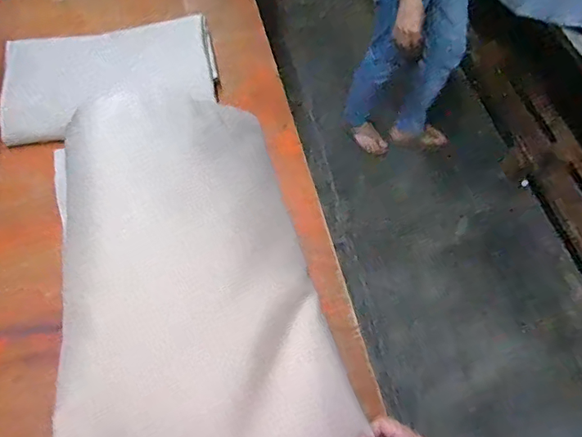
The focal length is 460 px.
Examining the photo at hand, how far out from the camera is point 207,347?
1.939 feet

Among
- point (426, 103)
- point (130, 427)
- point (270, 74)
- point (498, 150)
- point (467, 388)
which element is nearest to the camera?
point (130, 427)

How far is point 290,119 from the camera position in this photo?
876 mm

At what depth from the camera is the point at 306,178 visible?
0.796 meters

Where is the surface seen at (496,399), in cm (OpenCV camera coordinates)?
(64.6, 58.1, 150.4)

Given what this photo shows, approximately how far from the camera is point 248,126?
0.771 m

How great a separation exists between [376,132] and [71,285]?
4.988ft

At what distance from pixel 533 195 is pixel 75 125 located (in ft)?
5.793

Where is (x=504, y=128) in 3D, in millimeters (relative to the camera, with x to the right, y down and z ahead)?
(857, -360, 1999)

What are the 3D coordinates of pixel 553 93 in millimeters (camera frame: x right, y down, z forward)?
(1005, -475, 1929)

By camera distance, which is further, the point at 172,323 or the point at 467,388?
the point at 467,388

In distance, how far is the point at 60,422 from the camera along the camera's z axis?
0.527m

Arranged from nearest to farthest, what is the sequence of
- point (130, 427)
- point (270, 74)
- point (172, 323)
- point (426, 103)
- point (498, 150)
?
point (130, 427)
point (172, 323)
point (270, 74)
point (426, 103)
point (498, 150)

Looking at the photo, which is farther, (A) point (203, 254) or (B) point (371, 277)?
(B) point (371, 277)

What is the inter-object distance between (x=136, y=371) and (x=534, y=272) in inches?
59.47

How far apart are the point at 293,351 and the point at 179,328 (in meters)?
0.154

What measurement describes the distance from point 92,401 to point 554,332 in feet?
5.025

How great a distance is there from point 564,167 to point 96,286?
6.036 feet

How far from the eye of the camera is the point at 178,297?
61.3 centimetres

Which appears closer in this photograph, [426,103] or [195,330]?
[195,330]

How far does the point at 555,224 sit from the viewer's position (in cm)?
183.3

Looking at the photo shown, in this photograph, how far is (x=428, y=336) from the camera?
159.4cm

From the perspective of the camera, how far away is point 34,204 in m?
0.754
